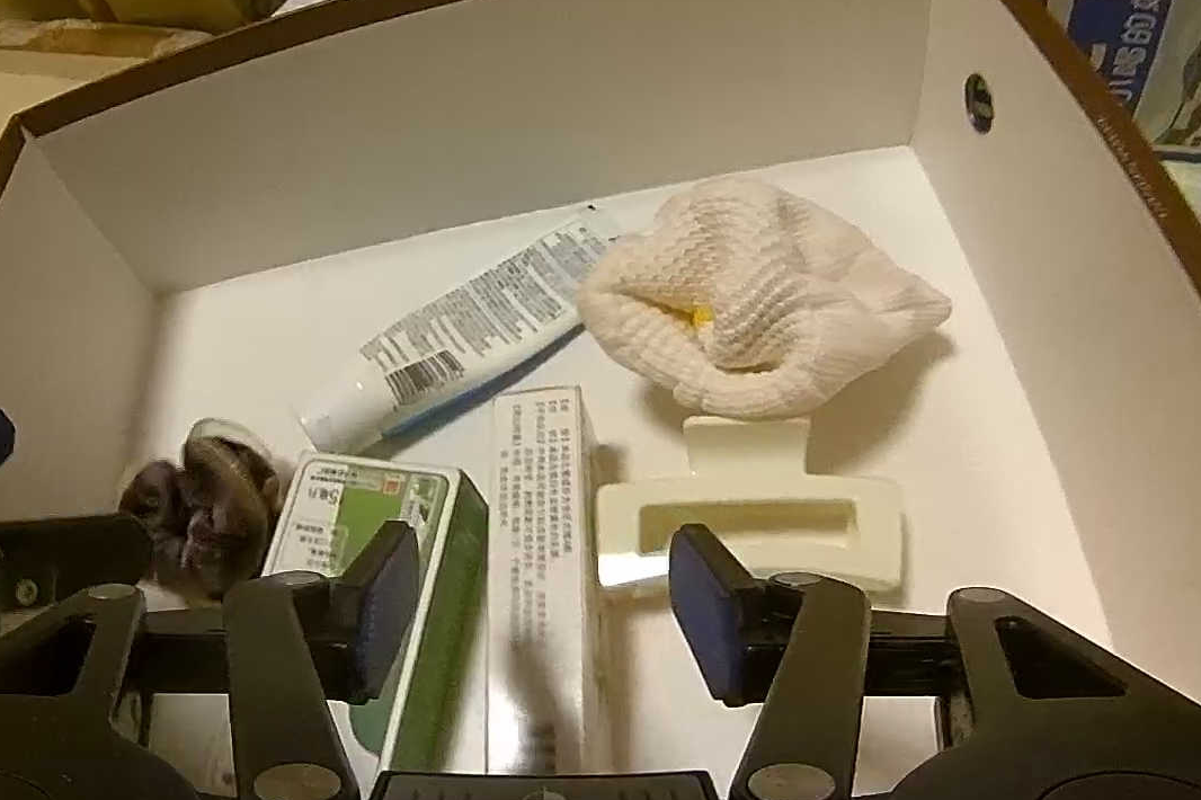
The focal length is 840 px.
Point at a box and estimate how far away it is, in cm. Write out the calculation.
Position in the image: (542, 621)
Opposite edges: (486, 583), (594, 579)
Size in the image = sqrt((594 - 486)^2 + (583 - 579)^2) = 108 px
Real size: about 2.8 cm
Depth = focal length * real size / size in the image = 840 * 2.8 / 108 = 21.8 cm
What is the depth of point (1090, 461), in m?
0.209
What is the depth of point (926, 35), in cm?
26.9
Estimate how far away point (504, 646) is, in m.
0.205
